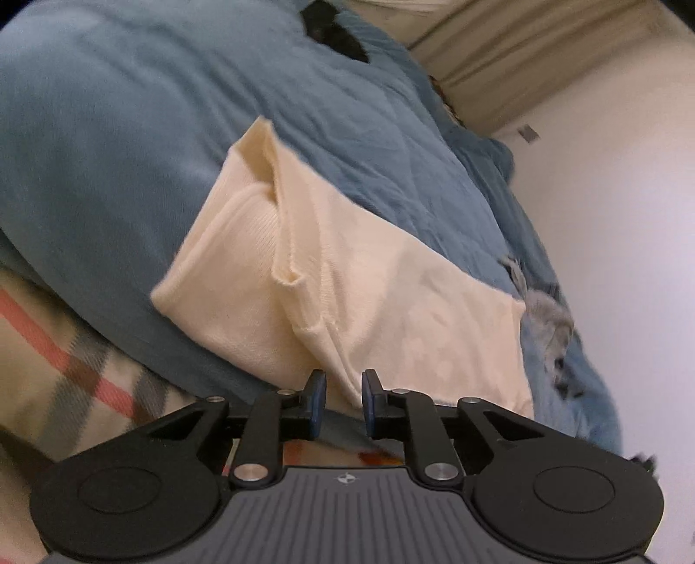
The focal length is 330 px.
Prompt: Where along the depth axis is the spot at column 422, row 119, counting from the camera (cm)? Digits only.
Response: 90.1

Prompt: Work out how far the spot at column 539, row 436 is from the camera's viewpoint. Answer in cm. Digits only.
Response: 7.1

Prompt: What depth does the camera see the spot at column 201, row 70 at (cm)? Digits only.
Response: 23.1

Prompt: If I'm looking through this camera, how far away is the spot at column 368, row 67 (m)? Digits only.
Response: 0.884

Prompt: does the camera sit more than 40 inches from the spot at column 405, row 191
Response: No

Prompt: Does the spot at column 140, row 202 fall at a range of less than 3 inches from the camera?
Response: No

